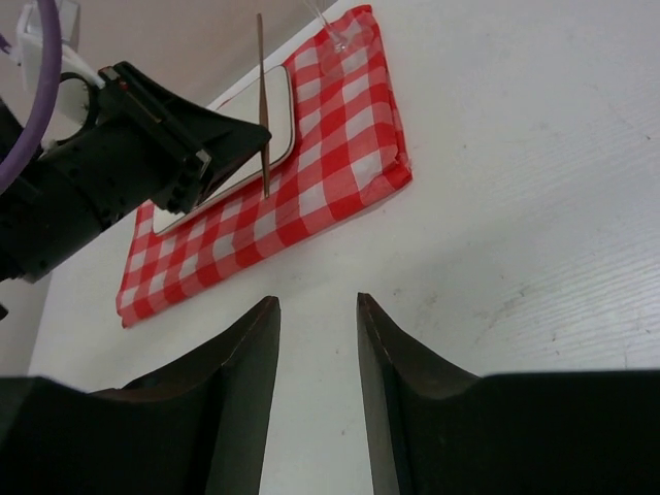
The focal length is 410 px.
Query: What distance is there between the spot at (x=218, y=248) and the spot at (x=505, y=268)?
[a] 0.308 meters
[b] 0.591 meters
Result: a
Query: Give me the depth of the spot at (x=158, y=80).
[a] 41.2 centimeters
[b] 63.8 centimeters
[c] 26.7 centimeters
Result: b
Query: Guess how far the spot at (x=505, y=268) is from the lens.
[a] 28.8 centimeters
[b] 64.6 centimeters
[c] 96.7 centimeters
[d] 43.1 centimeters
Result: a
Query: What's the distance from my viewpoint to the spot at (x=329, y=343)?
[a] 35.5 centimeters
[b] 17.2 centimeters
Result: a
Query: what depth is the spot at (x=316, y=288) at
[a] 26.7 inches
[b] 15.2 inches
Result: b
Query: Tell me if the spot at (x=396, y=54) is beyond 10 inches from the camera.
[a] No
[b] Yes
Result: b
